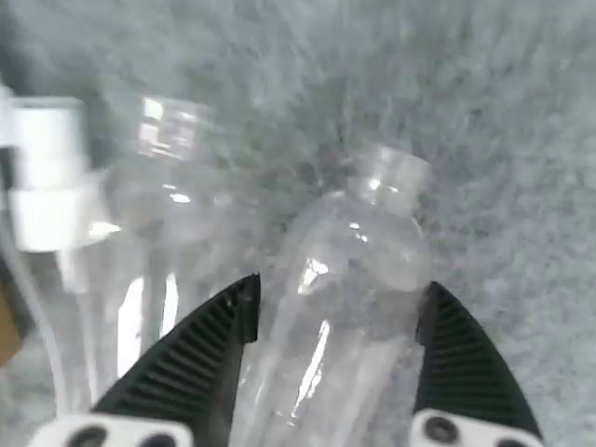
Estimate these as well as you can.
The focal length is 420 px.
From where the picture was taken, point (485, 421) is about 7.9 centimeters away.
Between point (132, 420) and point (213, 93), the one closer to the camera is point (132, 420).
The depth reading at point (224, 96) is 13.0 centimeters.
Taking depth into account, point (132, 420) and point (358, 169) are 9.3 centimeters apart.
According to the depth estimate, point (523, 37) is 12.8 centimeters from the camera.
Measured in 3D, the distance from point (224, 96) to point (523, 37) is 9.3 centimeters.
